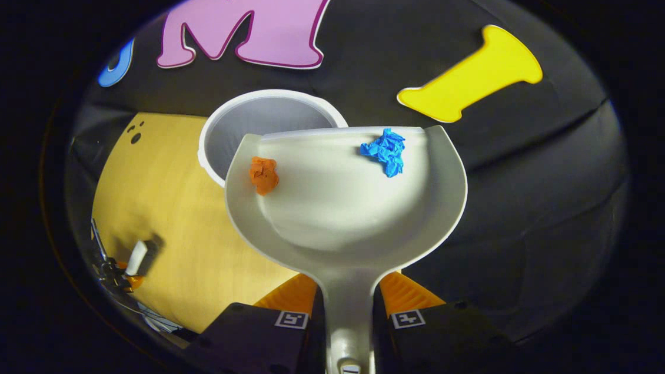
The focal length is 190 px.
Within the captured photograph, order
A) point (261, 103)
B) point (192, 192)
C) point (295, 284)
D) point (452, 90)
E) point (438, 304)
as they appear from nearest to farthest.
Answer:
1. point (438, 304)
2. point (295, 284)
3. point (452, 90)
4. point (261, 103)
5. point (192, 192)

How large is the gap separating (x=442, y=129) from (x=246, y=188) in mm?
199

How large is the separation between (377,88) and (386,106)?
0.183ft

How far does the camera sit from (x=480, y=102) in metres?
0.23

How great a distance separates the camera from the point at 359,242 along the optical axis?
15.0 centimetres

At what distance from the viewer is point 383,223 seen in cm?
15.6

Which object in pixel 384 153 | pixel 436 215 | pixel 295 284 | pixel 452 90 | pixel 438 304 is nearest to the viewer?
pixel 438 304

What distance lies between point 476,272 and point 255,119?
0.89 metres

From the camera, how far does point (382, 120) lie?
0.37m

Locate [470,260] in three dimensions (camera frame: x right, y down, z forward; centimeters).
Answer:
(52.4, 33.1, 52.9)

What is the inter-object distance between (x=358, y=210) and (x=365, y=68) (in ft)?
0.79

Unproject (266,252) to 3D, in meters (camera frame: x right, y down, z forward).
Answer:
(-0.047, 0.052, 0.119)

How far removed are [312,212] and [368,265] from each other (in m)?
0.07

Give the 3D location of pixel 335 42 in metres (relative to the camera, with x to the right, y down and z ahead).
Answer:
(-0.001, -0.224, 0.186)

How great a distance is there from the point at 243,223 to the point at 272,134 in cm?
11.4

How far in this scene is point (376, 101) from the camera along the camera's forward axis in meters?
0.31

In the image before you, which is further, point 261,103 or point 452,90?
point 261,103

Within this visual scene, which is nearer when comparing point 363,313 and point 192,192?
point 363,313

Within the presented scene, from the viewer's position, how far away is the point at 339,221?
0.16 m

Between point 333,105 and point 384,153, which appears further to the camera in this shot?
point 333,105

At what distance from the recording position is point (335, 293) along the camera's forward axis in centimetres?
9.6

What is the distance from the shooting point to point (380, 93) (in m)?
0.29

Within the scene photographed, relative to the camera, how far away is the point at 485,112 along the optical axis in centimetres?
24.9
